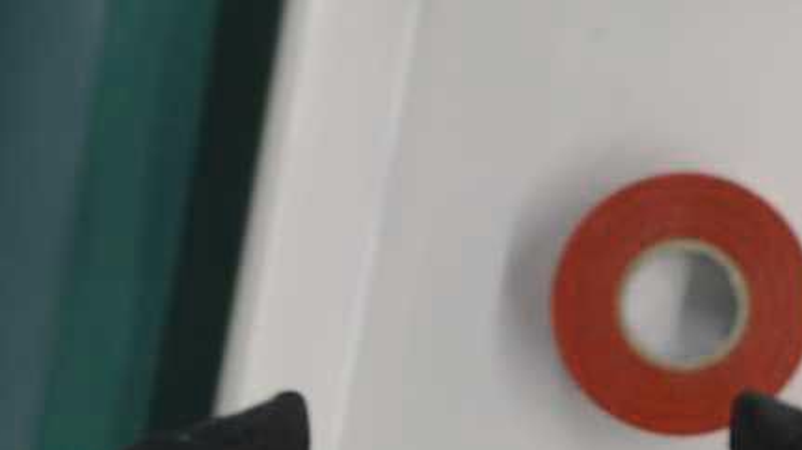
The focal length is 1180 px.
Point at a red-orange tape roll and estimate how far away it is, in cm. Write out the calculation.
Location: (704, 209)
Opposite edges: (572, 375), (789, 228)
Size in pixels = √((789 − 572)² + (375 − 228)²) = 262 px
Real size ≈ 7.3 cm
Distance from the camera = focal length × real size / size in pixels = 1180 × 7.3 / 262 = 32.9 cm
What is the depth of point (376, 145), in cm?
35.9
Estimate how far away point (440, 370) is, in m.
0.36
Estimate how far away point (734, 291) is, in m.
0.35
